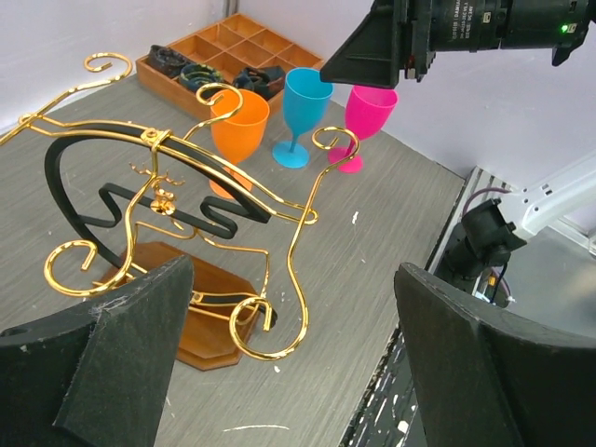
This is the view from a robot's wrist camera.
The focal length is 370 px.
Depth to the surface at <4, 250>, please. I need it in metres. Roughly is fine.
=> The camera is 0.49 metres from the surface at <4, 250>.
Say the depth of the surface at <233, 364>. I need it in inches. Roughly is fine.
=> 18 inches.
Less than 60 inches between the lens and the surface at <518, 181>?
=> Yep
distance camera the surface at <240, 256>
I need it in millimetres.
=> Maybe 569 millimetres.
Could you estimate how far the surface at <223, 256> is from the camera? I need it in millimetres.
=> That's 562 millimetres.
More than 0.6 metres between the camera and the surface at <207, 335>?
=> Nope
